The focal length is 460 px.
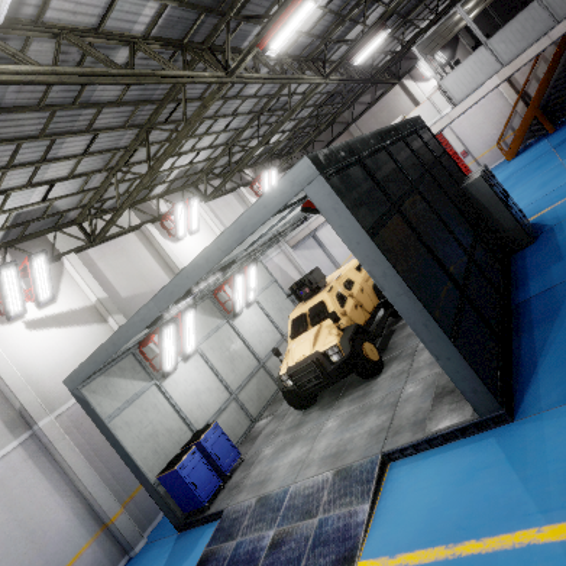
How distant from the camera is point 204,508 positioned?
10.3 meters

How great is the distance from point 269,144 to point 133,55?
17.6 meters

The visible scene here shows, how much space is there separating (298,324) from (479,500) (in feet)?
22.9

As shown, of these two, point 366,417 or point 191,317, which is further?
point 191,317

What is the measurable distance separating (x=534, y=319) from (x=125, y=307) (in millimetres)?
11762

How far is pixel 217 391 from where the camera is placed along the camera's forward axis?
44.3ft

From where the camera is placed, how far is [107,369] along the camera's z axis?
36.7 feet

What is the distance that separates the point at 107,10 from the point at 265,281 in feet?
37.7

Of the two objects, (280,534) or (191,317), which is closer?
(280,534)

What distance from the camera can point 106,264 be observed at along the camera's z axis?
51.3 feet

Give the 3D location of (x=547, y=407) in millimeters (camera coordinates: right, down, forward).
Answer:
(3372, 1620, 6381)

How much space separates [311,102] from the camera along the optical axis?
24.9 m

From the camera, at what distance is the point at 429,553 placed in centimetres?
536

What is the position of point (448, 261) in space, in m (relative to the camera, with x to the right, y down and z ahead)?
(2.89, -0.38, 8.68)

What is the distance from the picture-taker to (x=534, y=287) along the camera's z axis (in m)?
10.1

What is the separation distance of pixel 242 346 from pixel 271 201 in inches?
364

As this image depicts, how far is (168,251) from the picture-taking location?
707 inches

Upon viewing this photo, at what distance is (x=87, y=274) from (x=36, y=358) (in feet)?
11.2

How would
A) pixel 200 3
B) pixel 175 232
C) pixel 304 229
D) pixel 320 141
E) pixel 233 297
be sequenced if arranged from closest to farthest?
pixel 200 3
pixel 233 297
pixel 175 232
pixel 304 229
pixel 320 141

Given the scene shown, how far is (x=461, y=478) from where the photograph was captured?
6.17 meters

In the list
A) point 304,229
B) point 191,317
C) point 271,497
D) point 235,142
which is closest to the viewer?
point 271,497

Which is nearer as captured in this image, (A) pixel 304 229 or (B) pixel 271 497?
(B) pixel 271 497

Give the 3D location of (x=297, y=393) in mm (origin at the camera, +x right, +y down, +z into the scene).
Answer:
(287, 2688, 11324)
